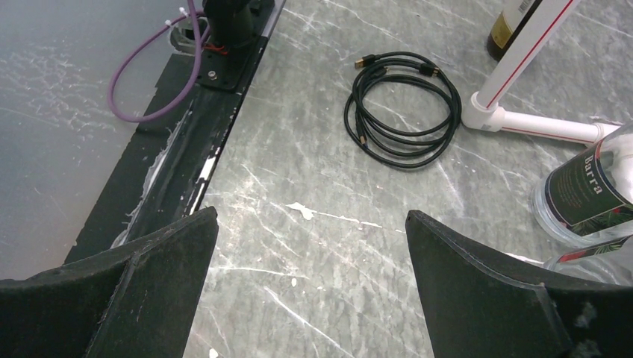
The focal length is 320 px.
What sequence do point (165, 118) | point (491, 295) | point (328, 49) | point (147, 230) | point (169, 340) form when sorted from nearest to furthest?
point (491, 295), point (169, 340), point (147, 230), point (165, 118), point (328, 49)

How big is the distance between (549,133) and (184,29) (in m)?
0.540

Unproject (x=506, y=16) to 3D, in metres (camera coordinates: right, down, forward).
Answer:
(0.258, -0.226, 0.449)

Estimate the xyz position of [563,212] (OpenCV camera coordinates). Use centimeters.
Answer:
(25.7, 3.8, 34.2)

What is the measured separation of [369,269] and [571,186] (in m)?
0.225

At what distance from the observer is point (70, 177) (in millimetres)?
399

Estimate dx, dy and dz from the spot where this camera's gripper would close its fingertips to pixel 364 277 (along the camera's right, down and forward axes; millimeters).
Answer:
(53, 93, 210)

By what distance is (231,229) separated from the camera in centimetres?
38.0

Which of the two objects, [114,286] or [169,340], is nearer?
[114,286]

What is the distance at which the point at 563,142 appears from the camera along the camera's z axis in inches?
17.12

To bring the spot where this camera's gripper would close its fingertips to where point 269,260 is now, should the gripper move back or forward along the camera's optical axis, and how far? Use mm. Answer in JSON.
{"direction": "forward", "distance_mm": 216}

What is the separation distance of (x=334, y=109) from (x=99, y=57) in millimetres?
362

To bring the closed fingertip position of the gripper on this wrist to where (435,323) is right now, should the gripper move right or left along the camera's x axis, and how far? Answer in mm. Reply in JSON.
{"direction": "right", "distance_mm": 44}

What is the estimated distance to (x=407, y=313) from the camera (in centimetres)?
34.5

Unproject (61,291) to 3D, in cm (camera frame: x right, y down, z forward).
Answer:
(-5.2, 2.3, 6.3)

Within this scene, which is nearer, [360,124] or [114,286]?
[114,286]

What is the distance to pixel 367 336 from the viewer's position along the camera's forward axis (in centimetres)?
33.5

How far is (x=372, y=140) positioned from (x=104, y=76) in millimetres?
396

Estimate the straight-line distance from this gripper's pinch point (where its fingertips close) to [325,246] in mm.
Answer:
232

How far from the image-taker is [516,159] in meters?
0.423

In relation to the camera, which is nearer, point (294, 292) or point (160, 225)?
point (294, 292)

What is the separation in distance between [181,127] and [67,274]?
389 mm

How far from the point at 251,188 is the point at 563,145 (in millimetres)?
419

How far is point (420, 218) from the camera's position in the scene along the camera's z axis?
128 mm

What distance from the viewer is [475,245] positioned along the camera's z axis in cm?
9.9

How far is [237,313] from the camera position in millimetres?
342

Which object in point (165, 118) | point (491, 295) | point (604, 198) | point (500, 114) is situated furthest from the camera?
point (165, 118)
